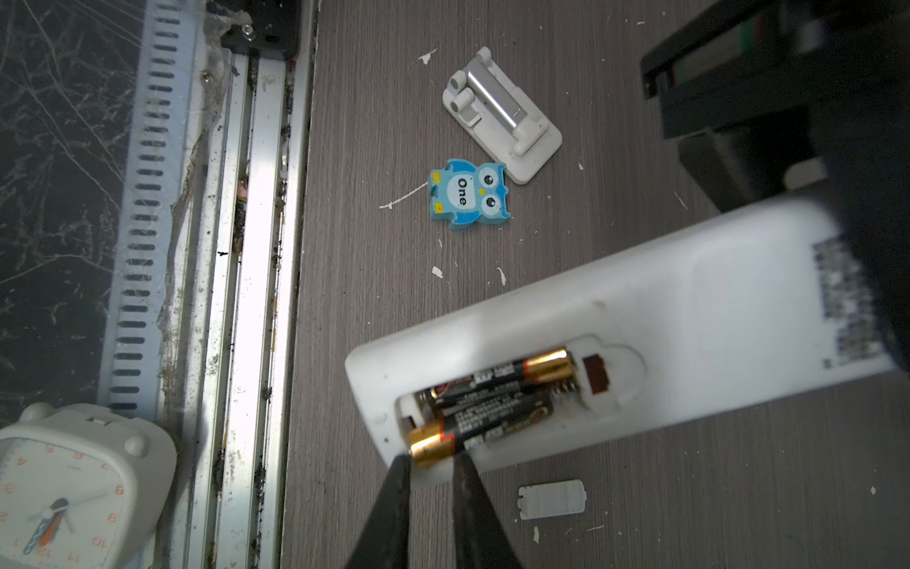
how far left or right do the fingers have to go to be in line with the battery cover at (551,498)
Don't guess: give 'can't see it' if it isn't shown.
right by 106 mm
By how much, and which way, is the remote control at (665,316) off to the side of the gripper? Don't guess: give 'can't see it' if it isn't shown.
right by 60 mm
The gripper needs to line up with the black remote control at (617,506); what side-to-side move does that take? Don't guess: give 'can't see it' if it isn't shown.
can't see it
